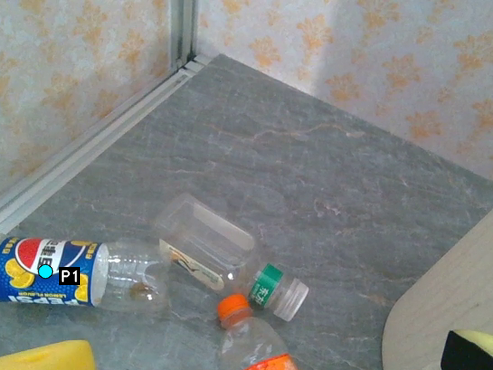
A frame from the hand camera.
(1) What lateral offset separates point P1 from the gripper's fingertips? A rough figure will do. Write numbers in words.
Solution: Left: one hundred eighty-two millimetres
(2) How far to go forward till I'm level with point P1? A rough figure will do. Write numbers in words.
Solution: One hundred sixty-nine millimetres
